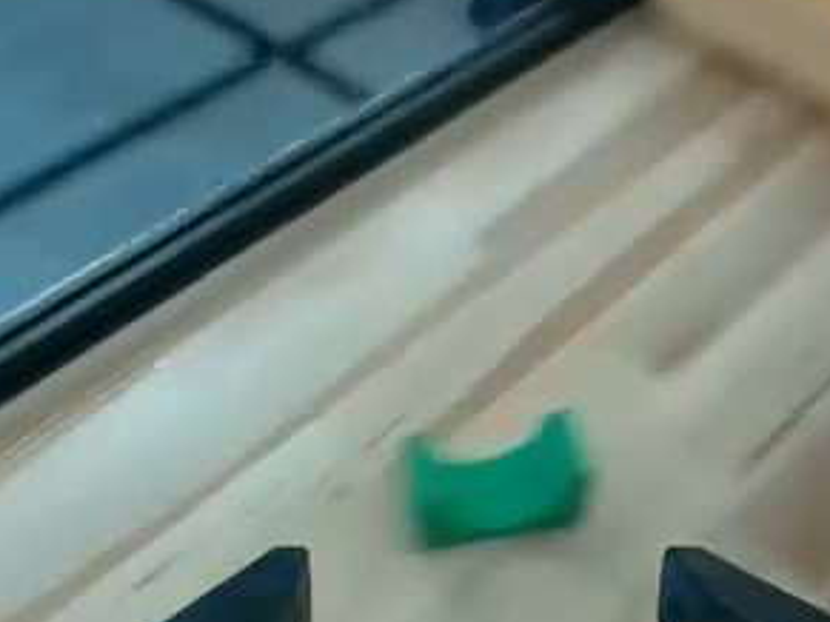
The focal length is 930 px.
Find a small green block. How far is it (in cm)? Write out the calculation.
Pixel: (509, 495)
Edges: (409, 496), (586, 465)
Size in the image = sqrt((586 - 409)^2 + (496 - 465)^2) = 180 px
Real size: about 6.0 cm
Depth = focal length * real size / size in the image = 930 * 6.0 / 180 = 31.0 cm
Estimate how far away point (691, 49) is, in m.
0.508
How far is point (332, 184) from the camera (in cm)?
44.1
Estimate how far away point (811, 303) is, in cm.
38.9
